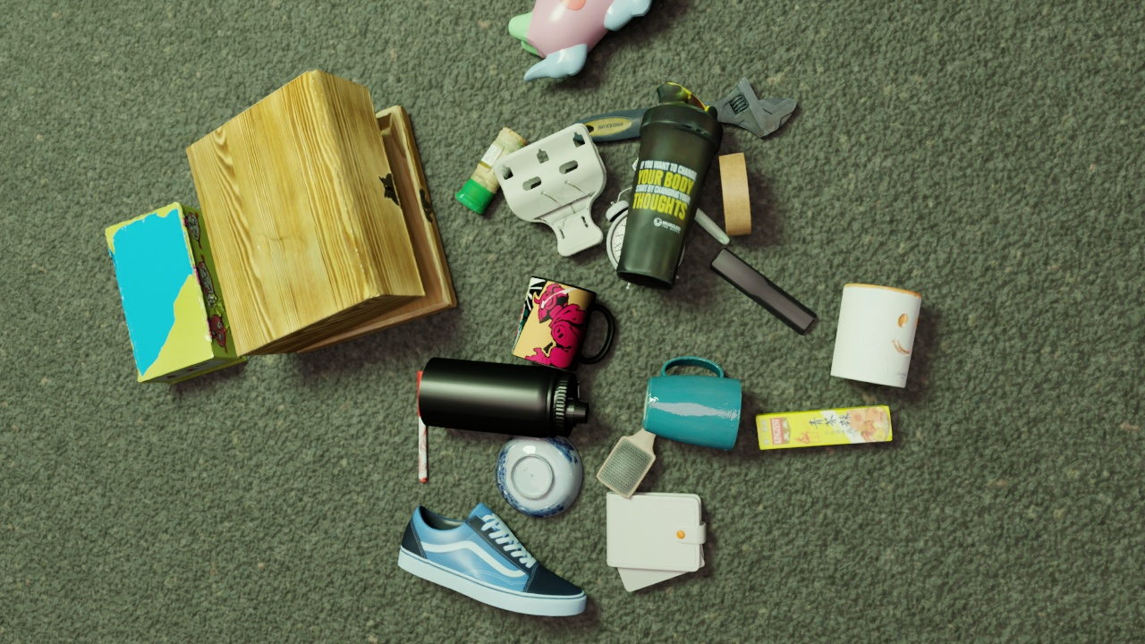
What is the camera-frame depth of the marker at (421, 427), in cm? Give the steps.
Edges: (421, 370), (423, 483)
Real size across the view ≈ 14.4 cm
Apparent size = √((423 - 421)² + (483 - 370)²) = 113 px
Focal length ≈ 820 px
Distance from the camera = focal length · real size / apparent size = 820 · 14.4 / 113 = 104.5 cm
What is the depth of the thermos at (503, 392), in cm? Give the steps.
Edges: (418, 391), (588, 406)
Real size across the view ≈ 20.6 cm
Apparent size = √((588 - 418)² + (406 - 391)²) = 171 px
Distance from the camera = focal length · real size / apparent size = 820 · 20.6 / 171 = 98.8 cm
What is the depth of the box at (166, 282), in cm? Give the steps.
Edges: (143, 214), (194, 377)
Real size across the view ≈ 22.9 cm
Apparent size = √((194 - 143)² + (377 - 214)²) = 171 px
Distance from the camera = focal length · real size / apparent size = 820 · 22.9 / 171 = 109.8 cm
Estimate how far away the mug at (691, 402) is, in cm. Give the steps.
Edges: (645, 402), (741, 402)
Real size across the view ≈ 11.2 cm
Apparent size = 741 - 645 = 96 px
Distance from the camera = focal length · real size / apparent size = 820 · 11.2 / 96 = 95.7 cm
